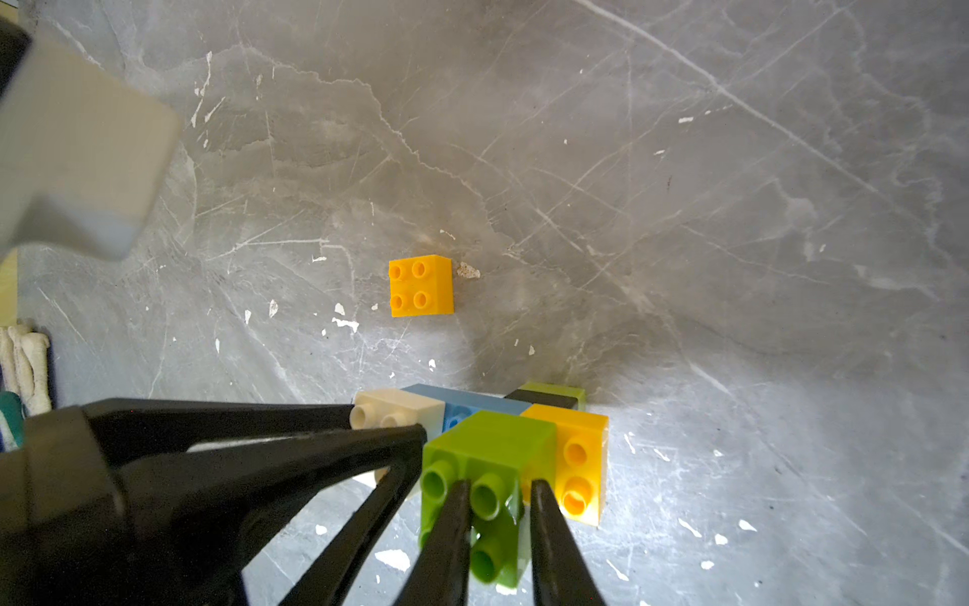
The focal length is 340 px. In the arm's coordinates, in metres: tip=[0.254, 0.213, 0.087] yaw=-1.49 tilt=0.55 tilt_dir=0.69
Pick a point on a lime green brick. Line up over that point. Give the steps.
Lime green brick: pixel (573, 392)
Spot straight below the gripper: (499, 496)
Error right in the image ≈ 0.011 m
Error up in the image ≈ 0.010 m
Image right, in the arm's axes = (cos(yaw), sin(yaw)) = (cos(-1.49), sin(-1.49)) = (0.081, -0.997)
Image up, in the arm's axes = (-sin(yaw), cos(yaw)) = (0.997, 0.081)
Move = error right × image right + error up × image up = 0.011 × (0.081, -0.997) + 0.010 × (0.997, 0.081) = (0.011, -0.010) m
Goal = tip + move = (0.254, 0.213) + (0.011, -0.010) = (0.265, 0.203) m
Distance to move = √(0.011² + (-0.010)²) = 0.015 m
Lined up to begin with (within 0.02 m)? 0.015 < 0.02, so yes
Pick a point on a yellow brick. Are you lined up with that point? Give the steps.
Yellow brick: pixel (422, 287)
Spot straight below the gripper: (499, 496)
Error right in the image ≈ -0.068 m
Error up in the image ≈ 0.057 m
Image right, in the arm's axes = (cos(yaw), sin(yaw)) = (cos(-1.49), sin(-1.49)) = (0.081, -0.997)
Image up, in the arm's axes = (-sin(yaw), cos(yaw)) = (0.997, 0.081)
Move = error right × image right + error up × image up = -0.068 × (0.081, -0.997) + 0.057 × (0.997, 0.081) = (0.051, 0.072) m
Goal = tip + move = (0.254, 0.213) + (0.051, 0.072) = (0.305, 0.285) m
Distance to move = √(0.051² + 0.072²) = 0.088 m
Lined up (within 0.02 m)? 0.088 ≥ 0.02, so no
